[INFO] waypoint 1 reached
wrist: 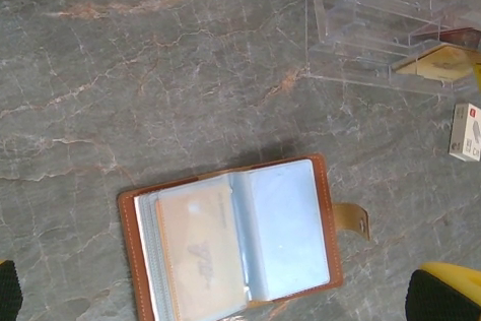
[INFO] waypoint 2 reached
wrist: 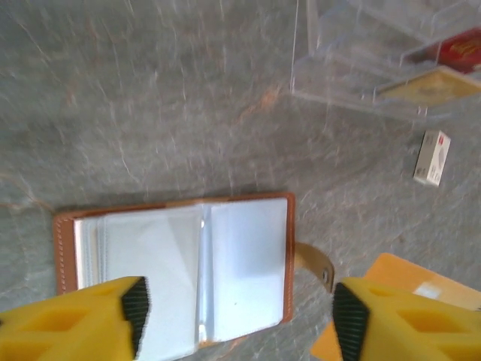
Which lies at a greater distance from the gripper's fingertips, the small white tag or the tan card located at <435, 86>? The small white tag.
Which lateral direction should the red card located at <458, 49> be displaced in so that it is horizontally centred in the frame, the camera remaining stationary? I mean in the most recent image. Left.
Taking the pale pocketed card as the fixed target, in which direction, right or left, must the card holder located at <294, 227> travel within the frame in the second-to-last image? Left.
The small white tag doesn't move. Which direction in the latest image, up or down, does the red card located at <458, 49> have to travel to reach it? Down.
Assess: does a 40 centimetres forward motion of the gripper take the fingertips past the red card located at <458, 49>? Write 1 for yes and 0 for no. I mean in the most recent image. 1
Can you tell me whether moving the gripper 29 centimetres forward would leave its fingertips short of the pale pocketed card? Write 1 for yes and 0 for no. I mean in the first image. 0
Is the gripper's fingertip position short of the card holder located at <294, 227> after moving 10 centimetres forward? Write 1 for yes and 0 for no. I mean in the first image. 1
